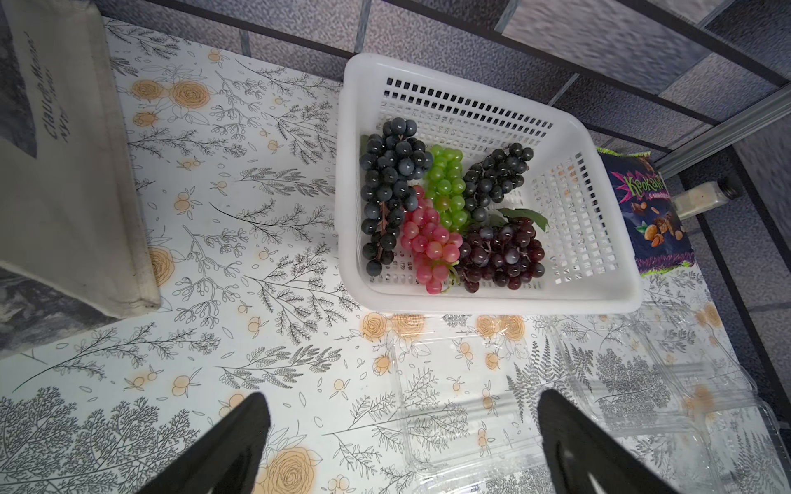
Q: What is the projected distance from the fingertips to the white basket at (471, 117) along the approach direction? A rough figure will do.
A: 34 cm
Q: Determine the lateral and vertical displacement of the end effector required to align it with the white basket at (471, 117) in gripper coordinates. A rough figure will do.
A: right 10 cm and up 6 cm
